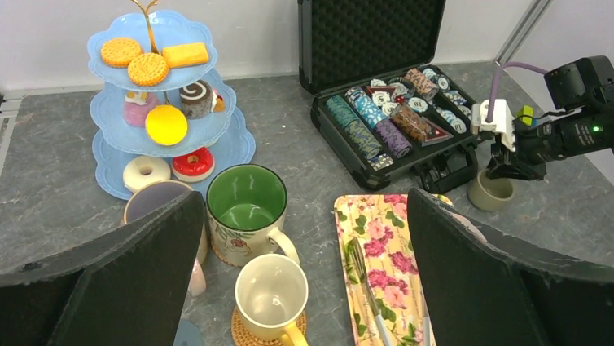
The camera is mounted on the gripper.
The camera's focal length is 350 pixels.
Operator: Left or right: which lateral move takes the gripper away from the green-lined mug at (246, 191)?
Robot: right
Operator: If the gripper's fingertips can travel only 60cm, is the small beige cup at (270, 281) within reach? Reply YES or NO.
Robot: YES
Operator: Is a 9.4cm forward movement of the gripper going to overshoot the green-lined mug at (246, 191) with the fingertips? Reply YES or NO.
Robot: NO
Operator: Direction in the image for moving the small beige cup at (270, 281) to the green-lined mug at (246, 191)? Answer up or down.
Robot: up
